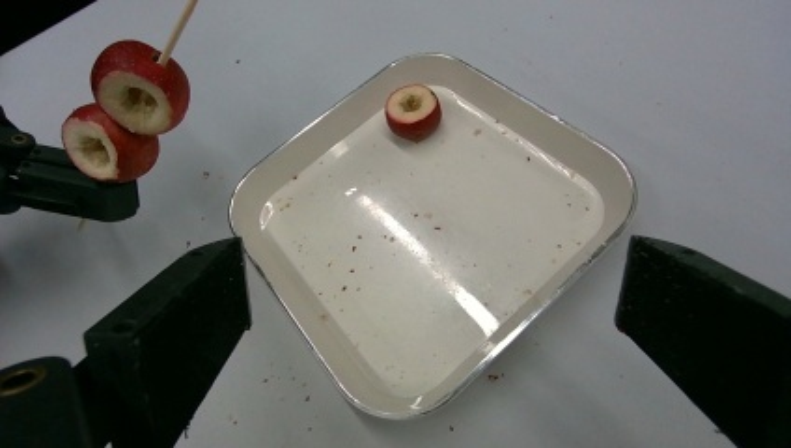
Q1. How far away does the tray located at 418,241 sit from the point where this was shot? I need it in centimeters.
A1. The tray located at 418,241 sits about 19.1 centimeters away.

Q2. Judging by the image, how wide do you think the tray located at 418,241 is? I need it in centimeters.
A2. My estimate is 15.1 centimeters.

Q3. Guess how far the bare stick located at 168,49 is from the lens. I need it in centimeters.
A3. Approximately 14.0 centimeters.

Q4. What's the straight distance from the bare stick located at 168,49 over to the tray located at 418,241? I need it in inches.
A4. approx 4.9 inches

